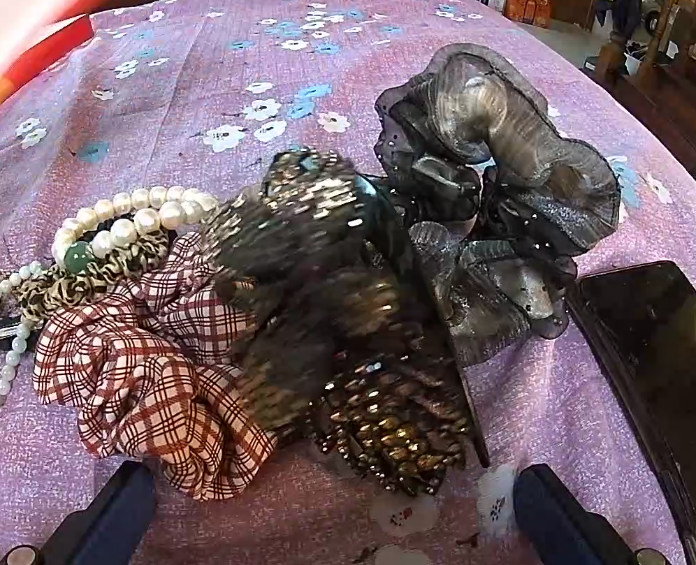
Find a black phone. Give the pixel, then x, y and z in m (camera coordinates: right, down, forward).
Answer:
(694,392), at (0.129, 0.035, 0.116)

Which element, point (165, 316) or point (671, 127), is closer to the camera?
point (165, 316)

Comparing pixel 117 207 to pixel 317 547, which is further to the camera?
pixel 117 207

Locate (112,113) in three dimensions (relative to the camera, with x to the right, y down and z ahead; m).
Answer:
(-0.160, -0.124, 0.251)

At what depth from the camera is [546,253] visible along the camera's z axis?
0.398ft

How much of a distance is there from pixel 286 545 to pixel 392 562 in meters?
0.028

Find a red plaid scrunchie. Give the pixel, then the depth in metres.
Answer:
(149, 371), 0.093 metres

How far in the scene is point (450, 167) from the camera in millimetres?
134

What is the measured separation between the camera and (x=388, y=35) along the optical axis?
34.7cm

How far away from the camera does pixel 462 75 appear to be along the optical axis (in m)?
0.122

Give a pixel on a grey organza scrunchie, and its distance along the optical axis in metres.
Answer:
(491, 176), 0.130 metres

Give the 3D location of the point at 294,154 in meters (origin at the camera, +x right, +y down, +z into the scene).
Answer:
(-0.015, -0.036, 0.115)

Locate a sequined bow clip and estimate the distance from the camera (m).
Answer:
(337, 316), 0.087 m

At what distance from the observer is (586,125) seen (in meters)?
0.255

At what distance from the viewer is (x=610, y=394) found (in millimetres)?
124

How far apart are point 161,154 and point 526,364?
0.201 m

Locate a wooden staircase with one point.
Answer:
[689,86]

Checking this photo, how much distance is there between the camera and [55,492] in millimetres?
97

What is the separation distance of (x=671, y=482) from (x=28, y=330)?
23.3 centimetres

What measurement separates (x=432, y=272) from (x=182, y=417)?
7.7 cm

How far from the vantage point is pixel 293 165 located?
108 millimetres

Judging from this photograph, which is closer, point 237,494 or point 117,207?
point 237,494
